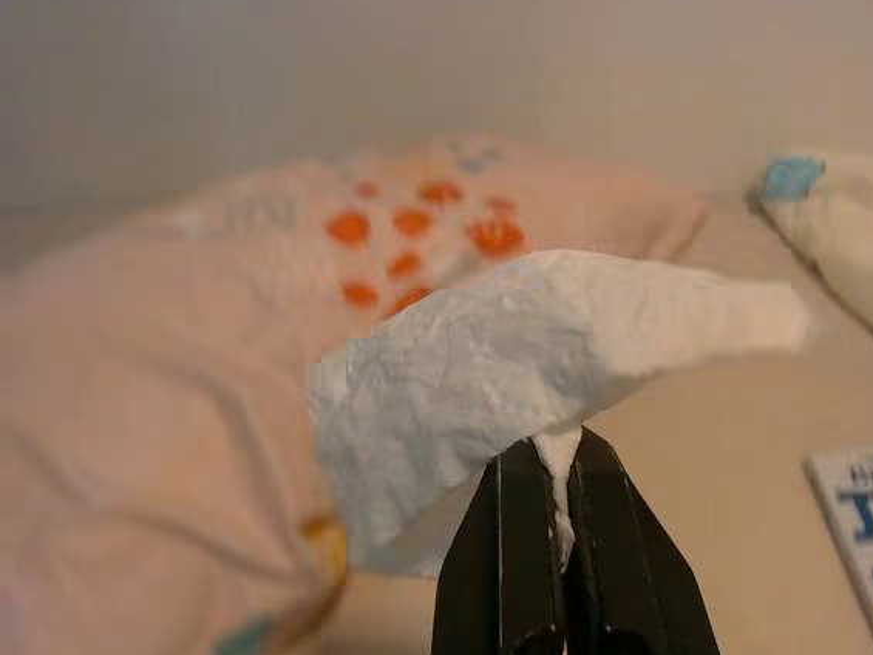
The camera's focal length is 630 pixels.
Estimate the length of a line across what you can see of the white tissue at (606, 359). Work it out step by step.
Real span ≈ 9.7 cm
Edges: (329, 474), (785, 286)
Apparent span = √((785 − 329)² + (474 − 286)²) = 493 px
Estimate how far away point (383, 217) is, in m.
0.415
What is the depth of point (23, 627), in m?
0.238
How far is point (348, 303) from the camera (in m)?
0.359
